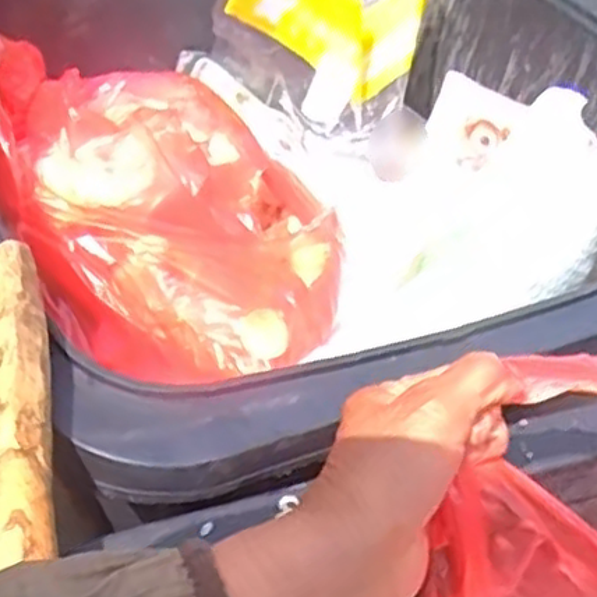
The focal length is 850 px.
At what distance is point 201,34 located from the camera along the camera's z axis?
0.886 m

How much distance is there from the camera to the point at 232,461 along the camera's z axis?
16.97 inches

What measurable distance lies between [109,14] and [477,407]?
622 millimetres

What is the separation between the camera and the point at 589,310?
541 millimetres

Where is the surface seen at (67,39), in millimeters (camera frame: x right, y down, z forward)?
(-216, -238, 808)

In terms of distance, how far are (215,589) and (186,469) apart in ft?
0.481

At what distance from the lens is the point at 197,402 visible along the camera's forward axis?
1.452 feet

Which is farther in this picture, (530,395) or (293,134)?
(293,134)

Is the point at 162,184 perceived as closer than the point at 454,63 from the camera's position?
Yes

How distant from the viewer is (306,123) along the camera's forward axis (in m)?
0.923

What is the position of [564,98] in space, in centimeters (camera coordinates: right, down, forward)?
(17.1, -12.8, 61.1)

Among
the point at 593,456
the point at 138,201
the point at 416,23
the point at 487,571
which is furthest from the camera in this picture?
the point at 416,23

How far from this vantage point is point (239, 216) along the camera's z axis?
0.712 m

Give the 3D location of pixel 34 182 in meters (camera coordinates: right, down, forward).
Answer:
(-0.221, -0.097, 0.709)

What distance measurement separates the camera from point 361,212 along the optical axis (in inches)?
38.18

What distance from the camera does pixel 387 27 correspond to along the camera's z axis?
881mm

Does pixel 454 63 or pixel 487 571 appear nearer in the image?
pixel 487 571

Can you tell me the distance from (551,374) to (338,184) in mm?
621

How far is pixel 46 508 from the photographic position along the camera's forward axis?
37.1 centimetres

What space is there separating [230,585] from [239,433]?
0.159m

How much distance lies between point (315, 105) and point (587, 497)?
1.738ft

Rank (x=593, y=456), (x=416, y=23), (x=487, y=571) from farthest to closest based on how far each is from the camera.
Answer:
(x=416, y=23), (x=593, y=456), (x=487, y=571)

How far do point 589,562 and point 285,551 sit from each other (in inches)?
5.39
